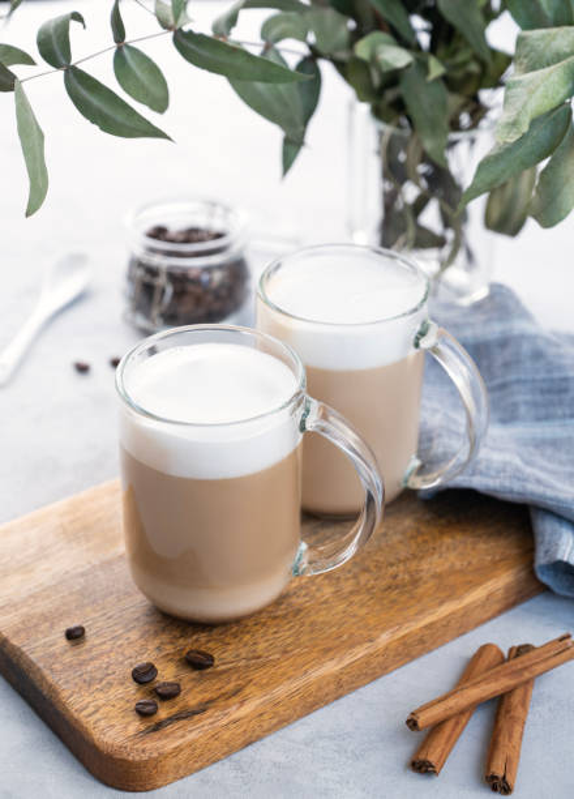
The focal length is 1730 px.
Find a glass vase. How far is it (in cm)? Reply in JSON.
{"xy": [420, 204], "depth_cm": 99.0}
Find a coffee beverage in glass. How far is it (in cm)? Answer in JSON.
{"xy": [223, 471], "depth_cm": 71.9}
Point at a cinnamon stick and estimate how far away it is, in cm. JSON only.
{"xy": [509, 733], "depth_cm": 73.5}
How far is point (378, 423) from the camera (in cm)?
81.0
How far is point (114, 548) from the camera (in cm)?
81.2
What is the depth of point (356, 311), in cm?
79.8
